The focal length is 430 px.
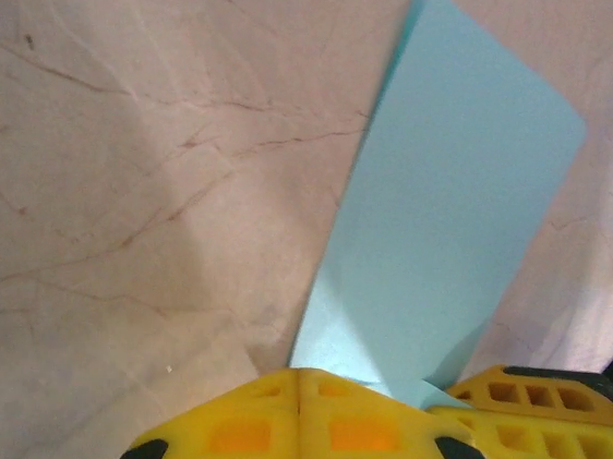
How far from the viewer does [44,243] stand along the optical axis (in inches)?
2.32

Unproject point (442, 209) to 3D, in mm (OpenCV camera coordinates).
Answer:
(40, -6, 128)

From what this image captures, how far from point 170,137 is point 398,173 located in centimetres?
6.1

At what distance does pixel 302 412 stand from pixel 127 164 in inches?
1.92

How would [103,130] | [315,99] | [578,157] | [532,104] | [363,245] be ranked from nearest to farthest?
[103,130]
[315,99]
[363,245]
[532,104]
[578,157]

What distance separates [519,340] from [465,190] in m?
0.122

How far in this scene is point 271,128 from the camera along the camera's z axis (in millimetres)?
79

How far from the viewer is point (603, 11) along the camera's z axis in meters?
0.162

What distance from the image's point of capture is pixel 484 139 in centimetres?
13.2

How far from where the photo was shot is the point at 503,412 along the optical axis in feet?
0.493

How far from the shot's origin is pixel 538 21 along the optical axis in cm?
13.2

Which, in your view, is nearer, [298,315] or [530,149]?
[298,315]

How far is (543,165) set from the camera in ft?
0.551

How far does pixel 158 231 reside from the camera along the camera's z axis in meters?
0.070

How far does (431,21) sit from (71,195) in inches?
3.37

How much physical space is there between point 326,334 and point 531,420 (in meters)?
0.090

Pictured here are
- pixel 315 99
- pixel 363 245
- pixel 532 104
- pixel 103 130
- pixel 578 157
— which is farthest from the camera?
pixel 578 157

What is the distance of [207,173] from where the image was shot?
2.87 inches

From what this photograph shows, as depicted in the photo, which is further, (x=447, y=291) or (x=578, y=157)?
(x=578, y=157)

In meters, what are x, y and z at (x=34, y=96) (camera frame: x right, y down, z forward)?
(-0.035, -0.017, 0.053)

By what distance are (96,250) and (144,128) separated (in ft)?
0.065

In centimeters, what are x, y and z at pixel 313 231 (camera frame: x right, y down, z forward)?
(0.2, 0.0, 9.4)

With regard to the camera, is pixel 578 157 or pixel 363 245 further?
pixel 578 157
